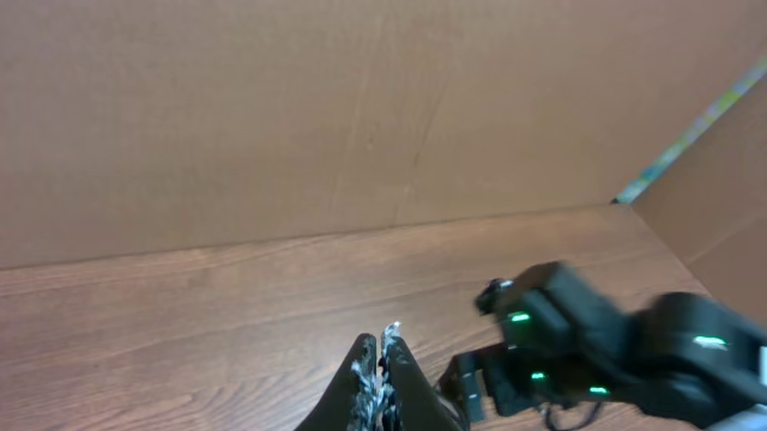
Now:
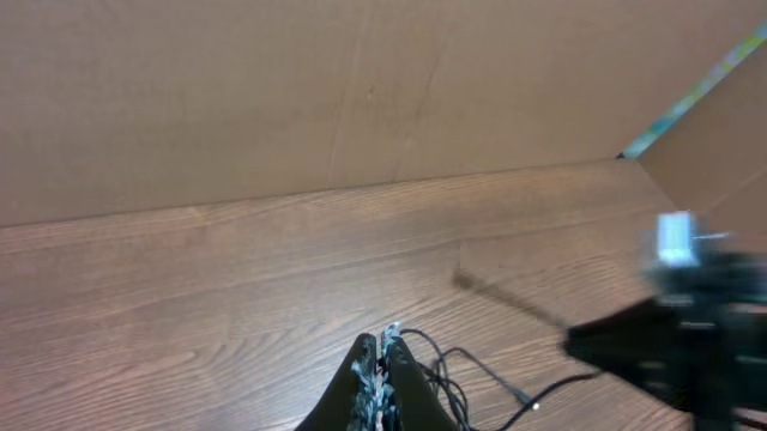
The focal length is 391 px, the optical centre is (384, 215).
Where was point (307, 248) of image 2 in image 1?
[307, 291]
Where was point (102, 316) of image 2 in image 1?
[102, 358]
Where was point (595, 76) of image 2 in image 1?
[583, 127]
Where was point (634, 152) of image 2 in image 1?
[628, 198]
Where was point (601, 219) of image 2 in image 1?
[597, 264]
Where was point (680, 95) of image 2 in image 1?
[667, 144]
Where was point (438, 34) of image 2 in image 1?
[433, 91]
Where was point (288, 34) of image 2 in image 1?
[294, 91]
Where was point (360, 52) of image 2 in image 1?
[360, 107]
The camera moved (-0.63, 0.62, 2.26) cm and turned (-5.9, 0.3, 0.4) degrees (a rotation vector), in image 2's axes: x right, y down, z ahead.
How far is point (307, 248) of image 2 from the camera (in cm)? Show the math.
Match in image 1: (307, 291)
Lens distortion: small
With the camera's turn undone = (307, 291) rotated by (5.9, -0.3, -0.4) degrees = (306, 250)
Parallax in y = 250 - 248 = 2 px, too small to triangulate
Depth by eye ~ 68.3 cm
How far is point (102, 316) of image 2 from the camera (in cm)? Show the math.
Match in image 1: (102, 358)
Lens distortion: small
With the camera's turn undone = (102, 358) rotated by (5.9, -0.3, -0.4) degrees = (109, 316)
Parallax in x = 109 - 102 = 7 px, too small to triangulate
Depth by eye ~ 54.3 cm
